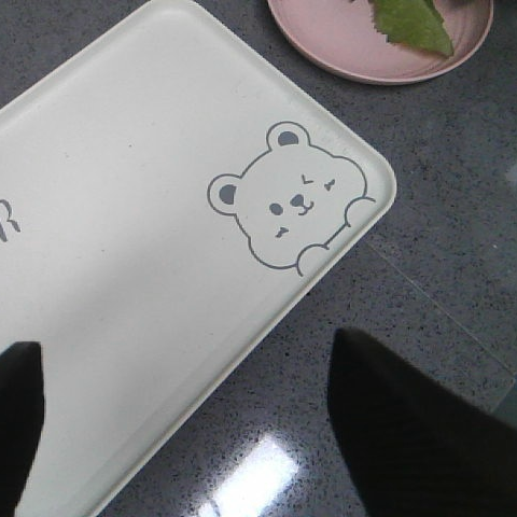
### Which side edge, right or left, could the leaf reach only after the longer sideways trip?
Left.

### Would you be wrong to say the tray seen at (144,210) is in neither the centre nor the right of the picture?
No.

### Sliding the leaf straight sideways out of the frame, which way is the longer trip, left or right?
Left.

